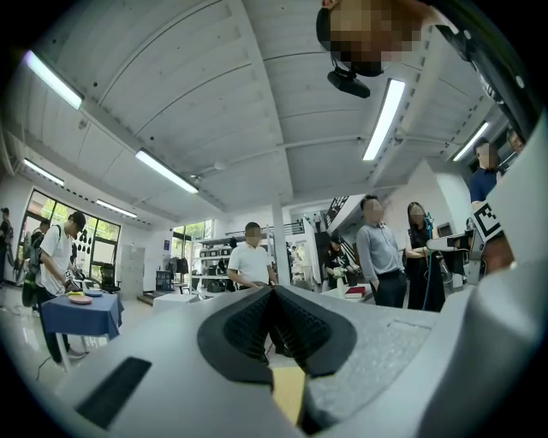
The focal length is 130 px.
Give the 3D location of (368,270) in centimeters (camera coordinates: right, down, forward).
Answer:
(83.5, 45.7, 95.9)

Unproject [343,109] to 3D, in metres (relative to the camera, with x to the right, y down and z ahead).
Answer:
(0.906, -1.454, 1.267)

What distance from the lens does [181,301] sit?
5.350ft

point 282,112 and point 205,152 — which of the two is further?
point 205,152

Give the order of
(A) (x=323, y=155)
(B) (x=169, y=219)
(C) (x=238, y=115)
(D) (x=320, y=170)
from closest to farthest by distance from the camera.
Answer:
(C) (x=238, y=115), (A) (x=323, y=155), (D) (x=320, y=170), (B) (x=169, y=219)

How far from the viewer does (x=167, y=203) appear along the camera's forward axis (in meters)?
2.999

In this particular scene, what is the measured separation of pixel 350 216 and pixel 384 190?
5.835 feet

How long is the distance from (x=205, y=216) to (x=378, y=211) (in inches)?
164.17

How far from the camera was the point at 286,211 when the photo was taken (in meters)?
8.023

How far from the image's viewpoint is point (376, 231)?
1.059 meters

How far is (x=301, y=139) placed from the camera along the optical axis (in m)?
1.778

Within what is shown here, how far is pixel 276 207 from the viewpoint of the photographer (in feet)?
10.551

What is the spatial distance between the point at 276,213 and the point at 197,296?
256.9 cm

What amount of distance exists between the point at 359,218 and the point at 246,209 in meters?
4.651

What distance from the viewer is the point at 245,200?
343.1cm

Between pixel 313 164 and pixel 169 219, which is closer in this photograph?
pixel 313 164

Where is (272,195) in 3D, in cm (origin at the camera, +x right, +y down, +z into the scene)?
(-5.0, -62.4, 329.8)

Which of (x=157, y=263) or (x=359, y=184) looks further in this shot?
(x=157, y=263)

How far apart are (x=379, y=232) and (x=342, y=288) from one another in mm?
715

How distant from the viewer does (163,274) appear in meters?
4.138

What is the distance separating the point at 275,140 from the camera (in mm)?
1561

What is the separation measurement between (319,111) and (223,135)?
134.7 centimetres

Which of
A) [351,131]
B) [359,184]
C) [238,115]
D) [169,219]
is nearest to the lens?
[238,115]
